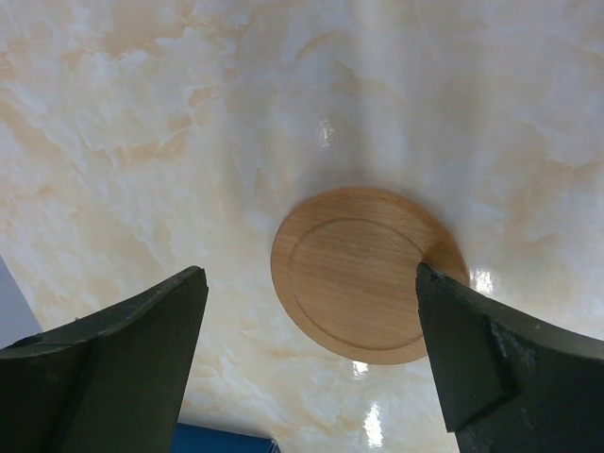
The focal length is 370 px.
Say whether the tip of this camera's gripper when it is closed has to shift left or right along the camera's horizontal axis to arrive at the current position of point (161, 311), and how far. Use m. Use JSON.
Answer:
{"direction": "left", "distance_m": 0.043}

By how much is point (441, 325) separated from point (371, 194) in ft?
0.187

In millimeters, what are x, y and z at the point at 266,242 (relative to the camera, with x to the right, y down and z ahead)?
(-20, 7, 183)

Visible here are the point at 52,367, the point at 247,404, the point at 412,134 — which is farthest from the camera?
the point at 247,404

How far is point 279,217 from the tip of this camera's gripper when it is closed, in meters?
0.037

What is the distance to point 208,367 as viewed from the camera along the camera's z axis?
0.818 feet

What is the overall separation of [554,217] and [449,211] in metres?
0.035

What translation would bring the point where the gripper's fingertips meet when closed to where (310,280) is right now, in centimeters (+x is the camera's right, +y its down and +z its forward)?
(0.1, 0.7, 3.1)

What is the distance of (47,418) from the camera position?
2.53 inches

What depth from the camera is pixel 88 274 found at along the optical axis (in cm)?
25.6

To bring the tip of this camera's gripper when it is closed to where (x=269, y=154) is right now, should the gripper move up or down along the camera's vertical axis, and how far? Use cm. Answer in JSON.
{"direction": "up", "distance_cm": 5.1}

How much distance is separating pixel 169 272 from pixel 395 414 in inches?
6.03

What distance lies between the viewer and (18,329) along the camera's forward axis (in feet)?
1.119

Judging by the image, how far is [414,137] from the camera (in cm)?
13.5

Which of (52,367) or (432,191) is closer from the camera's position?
(52,367)

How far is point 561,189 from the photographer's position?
0.124 m

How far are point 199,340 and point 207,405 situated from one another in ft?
0.217

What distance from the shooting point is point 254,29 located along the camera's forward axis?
0.463ft

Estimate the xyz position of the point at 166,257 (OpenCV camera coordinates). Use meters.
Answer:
(-0.083, 0.018, 0.217)

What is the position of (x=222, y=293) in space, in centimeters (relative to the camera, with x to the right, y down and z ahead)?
(-4.9, 3.8, 21.2)

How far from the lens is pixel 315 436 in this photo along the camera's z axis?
0.237 metres

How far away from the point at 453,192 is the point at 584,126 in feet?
0.145

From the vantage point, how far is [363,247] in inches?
6.31

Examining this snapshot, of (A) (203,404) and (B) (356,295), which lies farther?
(A) (203,404)

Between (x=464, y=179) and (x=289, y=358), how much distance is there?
0.140 meters

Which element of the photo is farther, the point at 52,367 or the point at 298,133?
the point at 298,133

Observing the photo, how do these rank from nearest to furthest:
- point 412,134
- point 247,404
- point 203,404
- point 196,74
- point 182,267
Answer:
1. point 412,134
2. point 196,74
3. point 182,267
4. point 247,404
5. point 203,404
